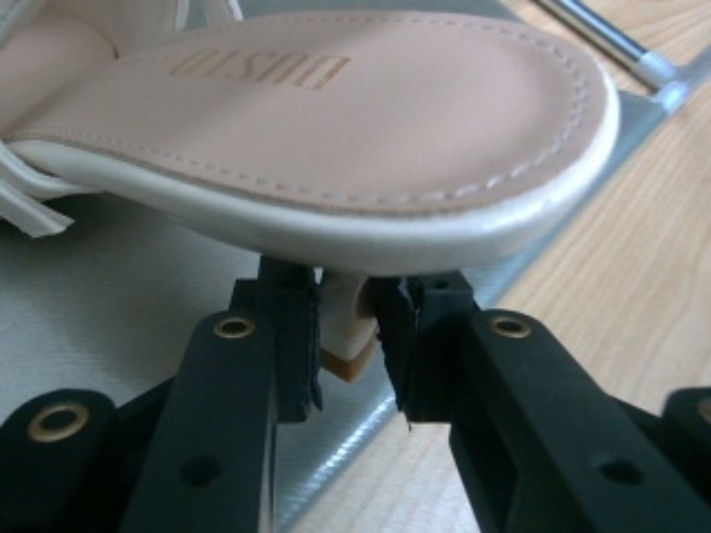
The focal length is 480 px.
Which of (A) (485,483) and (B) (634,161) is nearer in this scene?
(A) (485,483)

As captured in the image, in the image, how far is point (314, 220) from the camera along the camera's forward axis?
0.072m

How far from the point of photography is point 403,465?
134 mm

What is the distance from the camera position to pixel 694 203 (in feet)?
0.631

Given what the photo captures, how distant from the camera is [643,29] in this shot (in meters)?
0.246

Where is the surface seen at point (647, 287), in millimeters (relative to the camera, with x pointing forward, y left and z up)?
(170, -97, -7)

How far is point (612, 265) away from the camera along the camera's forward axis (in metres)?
0.172

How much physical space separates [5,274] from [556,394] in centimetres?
15.7

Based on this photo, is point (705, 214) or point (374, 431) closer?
point (374, 431)

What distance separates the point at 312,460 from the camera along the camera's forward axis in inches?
5.06

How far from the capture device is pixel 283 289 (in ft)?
0.276

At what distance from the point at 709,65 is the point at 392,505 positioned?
243 millimetres

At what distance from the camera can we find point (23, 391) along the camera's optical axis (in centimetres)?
12.6

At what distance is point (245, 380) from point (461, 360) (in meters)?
0.037

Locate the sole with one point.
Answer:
[316,123]

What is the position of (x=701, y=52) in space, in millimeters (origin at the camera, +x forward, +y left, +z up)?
(242, -161, 101)

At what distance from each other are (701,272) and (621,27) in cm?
13.7

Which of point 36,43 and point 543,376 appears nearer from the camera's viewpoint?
point 543,376
